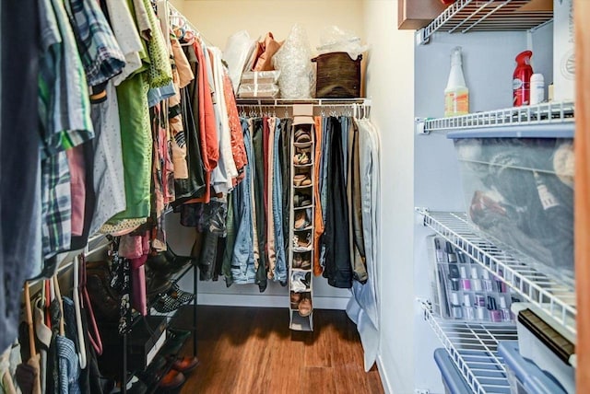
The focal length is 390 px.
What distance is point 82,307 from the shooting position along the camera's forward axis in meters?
1.32

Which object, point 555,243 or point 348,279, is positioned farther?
point 348,279

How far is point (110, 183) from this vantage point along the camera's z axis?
88 cm

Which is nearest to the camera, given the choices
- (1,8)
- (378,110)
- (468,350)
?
(1,8)

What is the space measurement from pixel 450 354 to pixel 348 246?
3.98ft

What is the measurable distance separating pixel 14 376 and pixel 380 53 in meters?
2.02

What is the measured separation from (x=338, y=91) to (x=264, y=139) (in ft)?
1.90

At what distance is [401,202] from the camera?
1.57 meters

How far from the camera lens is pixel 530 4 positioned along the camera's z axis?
1.06m

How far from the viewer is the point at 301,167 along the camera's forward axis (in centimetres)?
240

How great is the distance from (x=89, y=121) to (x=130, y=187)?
27 cm

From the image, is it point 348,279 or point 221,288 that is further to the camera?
point 221,288

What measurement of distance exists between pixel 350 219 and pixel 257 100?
1026 mm

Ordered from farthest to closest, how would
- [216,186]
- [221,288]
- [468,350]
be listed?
1. [221,288]
2. [216,186]
3. [468,350]

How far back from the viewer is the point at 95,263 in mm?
1607

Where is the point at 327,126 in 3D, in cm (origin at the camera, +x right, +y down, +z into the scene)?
(20, -43, 238)

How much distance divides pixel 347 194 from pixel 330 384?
1.04m

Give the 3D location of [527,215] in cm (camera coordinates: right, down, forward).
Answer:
(41, 3, 69)

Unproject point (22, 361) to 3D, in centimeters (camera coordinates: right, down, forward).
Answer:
(-73, 44, 105)

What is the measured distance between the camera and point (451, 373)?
1.08 meters

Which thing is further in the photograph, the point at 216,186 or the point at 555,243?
the point at 216,186

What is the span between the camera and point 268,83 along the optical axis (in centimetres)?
249

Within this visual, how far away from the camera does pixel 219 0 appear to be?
2.88 meters
